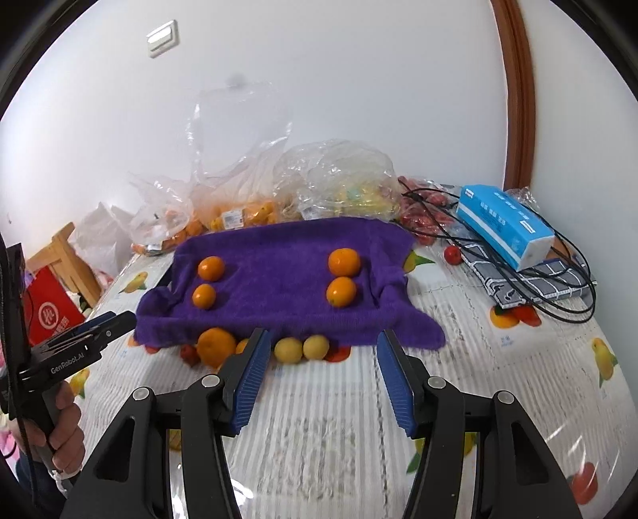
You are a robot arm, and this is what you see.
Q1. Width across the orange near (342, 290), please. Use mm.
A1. about 35 millimeters

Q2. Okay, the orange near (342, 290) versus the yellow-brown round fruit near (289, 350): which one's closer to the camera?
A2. the yellow-brown round fruit

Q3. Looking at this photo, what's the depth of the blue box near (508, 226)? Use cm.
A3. about 25.8 centimeters

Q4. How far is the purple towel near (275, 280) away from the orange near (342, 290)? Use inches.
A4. about 4.3 inches

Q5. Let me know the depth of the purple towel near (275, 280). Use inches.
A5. about 13.1 inches

